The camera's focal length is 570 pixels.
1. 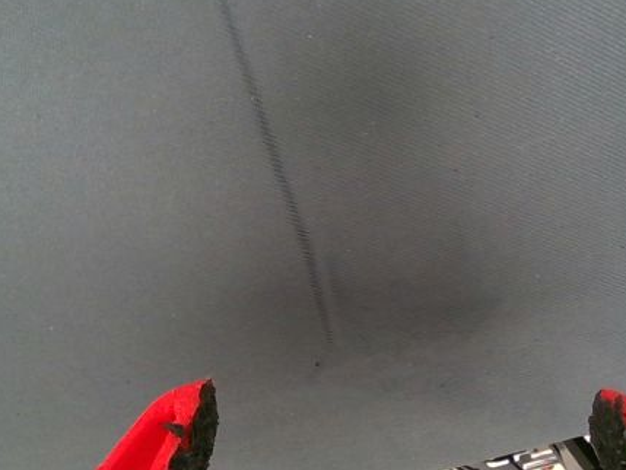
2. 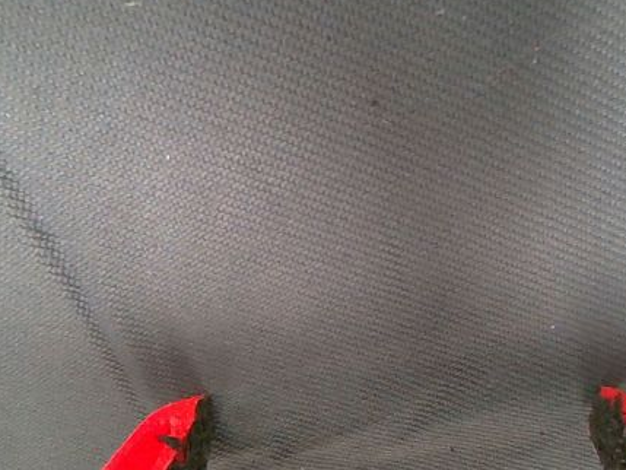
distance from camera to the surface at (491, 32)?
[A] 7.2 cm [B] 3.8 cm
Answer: A
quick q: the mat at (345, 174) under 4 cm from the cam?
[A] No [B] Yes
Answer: A
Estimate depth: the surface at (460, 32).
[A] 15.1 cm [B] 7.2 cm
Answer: B
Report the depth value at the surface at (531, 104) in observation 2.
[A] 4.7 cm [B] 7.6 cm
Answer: B
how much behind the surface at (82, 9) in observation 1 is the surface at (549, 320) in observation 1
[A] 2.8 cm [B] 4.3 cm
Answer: B
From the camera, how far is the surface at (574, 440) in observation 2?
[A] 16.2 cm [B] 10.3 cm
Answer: B
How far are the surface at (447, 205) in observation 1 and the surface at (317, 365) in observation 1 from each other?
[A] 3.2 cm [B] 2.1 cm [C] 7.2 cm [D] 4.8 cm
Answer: C
